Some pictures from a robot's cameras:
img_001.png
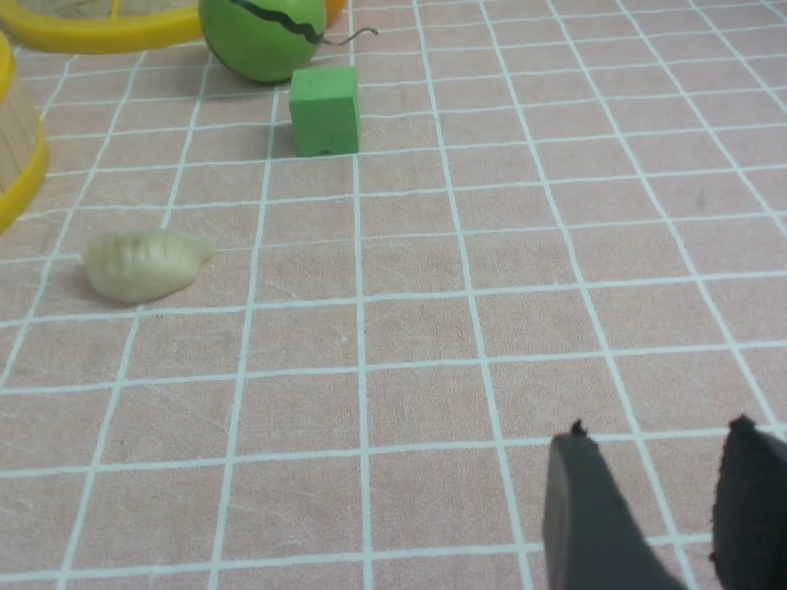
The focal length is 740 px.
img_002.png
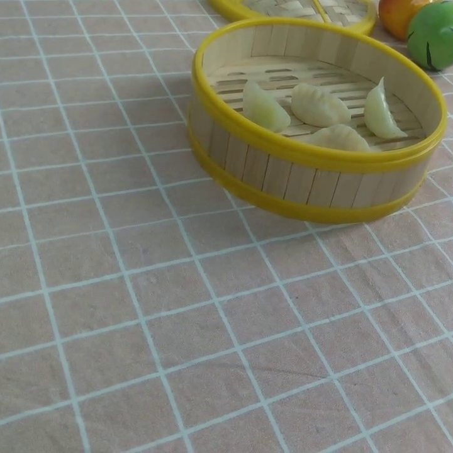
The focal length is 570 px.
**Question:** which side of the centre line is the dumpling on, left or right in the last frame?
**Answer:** right

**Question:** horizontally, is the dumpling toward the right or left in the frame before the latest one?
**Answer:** left

